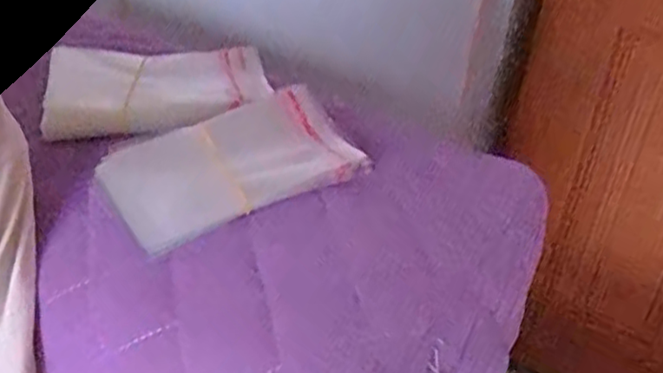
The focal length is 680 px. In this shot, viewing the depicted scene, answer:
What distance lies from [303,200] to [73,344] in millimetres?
104

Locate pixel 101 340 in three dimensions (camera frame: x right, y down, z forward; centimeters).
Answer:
(-8.4, 5.6, 24.7)

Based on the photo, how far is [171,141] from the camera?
30.3 centimetres

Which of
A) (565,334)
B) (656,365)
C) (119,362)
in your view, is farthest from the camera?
(565,334)

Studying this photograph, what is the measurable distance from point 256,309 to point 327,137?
0.100 m

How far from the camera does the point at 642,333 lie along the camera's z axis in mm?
1119

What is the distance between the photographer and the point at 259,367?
0.727 ft

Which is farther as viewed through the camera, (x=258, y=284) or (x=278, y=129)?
(x=278, y=129)

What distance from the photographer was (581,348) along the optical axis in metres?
1.224

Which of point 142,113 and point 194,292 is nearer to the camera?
point 194,292

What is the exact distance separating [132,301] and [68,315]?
0.093 feet

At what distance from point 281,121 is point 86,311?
12.3cm

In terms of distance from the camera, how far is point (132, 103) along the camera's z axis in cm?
32.6

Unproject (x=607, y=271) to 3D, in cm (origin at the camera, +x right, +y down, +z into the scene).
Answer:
(43.6, 13.4, 106.8)

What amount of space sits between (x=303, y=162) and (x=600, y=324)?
102.3cm

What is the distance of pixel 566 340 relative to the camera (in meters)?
1.260

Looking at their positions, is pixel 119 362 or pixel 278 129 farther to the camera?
pixel 278 129

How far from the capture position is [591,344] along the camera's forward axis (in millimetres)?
1198

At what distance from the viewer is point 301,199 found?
0.282 m

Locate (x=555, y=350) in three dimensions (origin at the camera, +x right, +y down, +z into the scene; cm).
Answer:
(43.6, 31.8, 131.4)

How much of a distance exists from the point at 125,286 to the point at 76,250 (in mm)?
33

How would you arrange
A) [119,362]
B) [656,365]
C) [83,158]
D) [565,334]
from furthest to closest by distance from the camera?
[565,334]
[656,365]
[83,158]
[119,362]

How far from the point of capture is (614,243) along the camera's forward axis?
104.5cm
